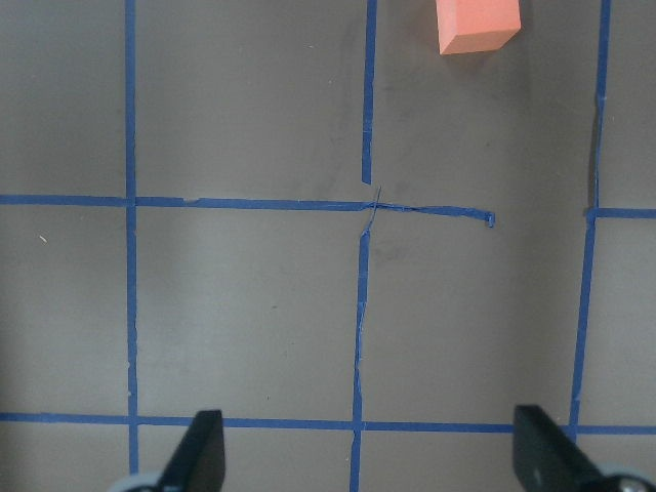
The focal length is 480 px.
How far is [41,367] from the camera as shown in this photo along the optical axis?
0.51 metres

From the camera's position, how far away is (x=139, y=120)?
485 millimetres

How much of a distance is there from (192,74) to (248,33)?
0.07 metres

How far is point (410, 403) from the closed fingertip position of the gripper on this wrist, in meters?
0.38

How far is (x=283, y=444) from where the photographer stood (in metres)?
0.52

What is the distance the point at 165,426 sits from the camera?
0.52 meters

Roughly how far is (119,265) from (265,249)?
0.511 feet

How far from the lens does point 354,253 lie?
50.0 centimetres

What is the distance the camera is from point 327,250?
500mm

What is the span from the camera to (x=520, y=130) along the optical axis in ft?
1.60

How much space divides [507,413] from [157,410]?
1.254 feet

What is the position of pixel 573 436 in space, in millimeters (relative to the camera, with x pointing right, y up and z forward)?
(269, -207, 522)

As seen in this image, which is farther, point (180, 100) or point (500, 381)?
point (500, 381)

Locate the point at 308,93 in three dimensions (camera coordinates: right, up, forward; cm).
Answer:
(-2.2, 15.7, 48.3)

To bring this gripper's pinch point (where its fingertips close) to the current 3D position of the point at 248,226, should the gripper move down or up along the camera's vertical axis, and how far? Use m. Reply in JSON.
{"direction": "up", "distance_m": 0.081}

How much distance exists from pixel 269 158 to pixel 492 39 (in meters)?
0.24

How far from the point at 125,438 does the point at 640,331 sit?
570mm

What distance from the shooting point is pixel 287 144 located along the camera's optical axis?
19.21 inches

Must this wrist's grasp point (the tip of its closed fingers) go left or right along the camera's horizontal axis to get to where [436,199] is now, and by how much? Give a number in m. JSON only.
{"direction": "right", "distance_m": 0.099}

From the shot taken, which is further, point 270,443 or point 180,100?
point 270,443

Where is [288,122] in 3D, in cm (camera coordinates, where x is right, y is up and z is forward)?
(-4.2, 12.8, 48.6)

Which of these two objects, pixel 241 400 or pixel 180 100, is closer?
pixel 180 100

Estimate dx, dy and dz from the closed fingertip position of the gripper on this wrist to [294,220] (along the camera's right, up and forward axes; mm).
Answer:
(-48, 86, 336)

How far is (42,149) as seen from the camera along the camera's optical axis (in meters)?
0.49

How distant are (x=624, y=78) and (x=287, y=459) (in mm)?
536
